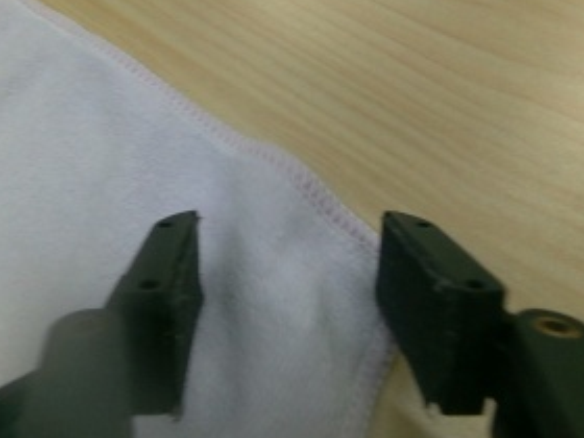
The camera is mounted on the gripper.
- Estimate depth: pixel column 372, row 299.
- About 0.101 meters
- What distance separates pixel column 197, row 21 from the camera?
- About 0.156 meters
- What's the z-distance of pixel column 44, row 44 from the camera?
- About 0.154 meters
